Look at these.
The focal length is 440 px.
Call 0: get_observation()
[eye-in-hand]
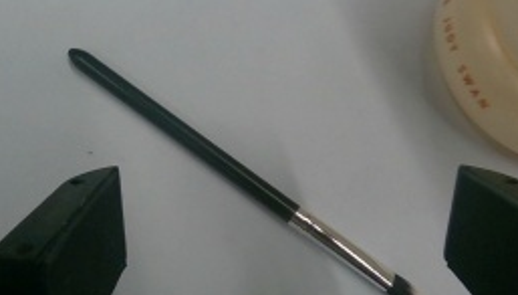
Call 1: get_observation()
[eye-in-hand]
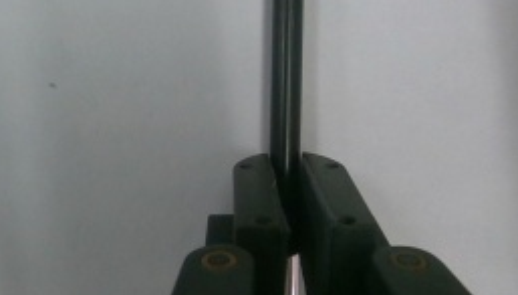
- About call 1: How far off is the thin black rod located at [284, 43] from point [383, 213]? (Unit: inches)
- Close to 2.0 in.
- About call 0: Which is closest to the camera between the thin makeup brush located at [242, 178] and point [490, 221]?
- Point [490, 221], by the look of it.
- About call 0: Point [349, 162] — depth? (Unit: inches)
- Estimated at 6.6 in.
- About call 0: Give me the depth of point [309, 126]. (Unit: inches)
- Close to 6.7 in.
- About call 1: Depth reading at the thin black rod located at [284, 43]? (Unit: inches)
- The camera is 4.4 in from the thin black rod located at [284, 43].
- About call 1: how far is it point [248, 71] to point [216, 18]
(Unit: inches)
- The distance is about 0.6 in.
